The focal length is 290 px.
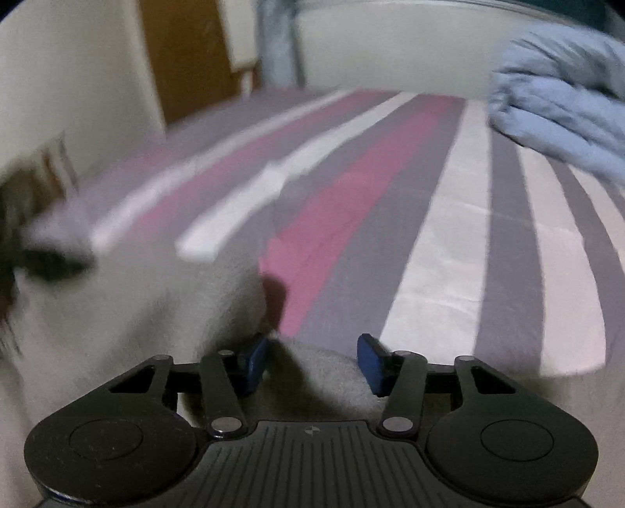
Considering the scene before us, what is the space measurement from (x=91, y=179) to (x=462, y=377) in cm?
72.8

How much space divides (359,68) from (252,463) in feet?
4.664

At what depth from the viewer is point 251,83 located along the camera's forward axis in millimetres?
1286

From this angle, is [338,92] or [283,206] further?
[338,92]

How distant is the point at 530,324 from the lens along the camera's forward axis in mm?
125

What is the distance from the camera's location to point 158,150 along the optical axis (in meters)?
0.526

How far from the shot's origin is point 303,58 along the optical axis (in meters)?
1.130

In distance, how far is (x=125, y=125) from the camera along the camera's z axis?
1.584 m

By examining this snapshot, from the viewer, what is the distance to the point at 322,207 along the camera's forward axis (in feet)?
0.768

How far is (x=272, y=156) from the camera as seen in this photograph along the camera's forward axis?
35.6cm

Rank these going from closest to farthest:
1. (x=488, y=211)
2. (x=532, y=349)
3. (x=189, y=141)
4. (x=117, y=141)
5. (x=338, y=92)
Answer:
(x=532, y=349)
(x=488, y=211)
(x=189, y=141)
(x=338, y=92)
(x=117, y=141)

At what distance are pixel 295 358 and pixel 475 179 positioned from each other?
243 millimetres

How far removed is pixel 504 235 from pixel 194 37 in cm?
188.3

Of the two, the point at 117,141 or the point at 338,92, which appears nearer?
the point at 338,92

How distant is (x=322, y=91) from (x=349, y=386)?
35.55 inches

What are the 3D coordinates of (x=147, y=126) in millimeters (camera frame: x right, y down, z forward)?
(-1273, -1114, 1746)

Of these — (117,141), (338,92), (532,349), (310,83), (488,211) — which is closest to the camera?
(532,349)

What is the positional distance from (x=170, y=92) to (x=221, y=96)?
0.497 metres

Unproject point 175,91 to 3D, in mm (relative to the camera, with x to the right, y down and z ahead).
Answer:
(-924, -1204, 1501)

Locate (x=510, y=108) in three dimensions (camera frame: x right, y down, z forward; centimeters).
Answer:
(29.3, -24.3, 30.5)

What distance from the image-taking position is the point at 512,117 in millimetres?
308

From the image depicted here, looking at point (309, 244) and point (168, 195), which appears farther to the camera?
point (168, 195)

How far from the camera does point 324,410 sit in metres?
0.107
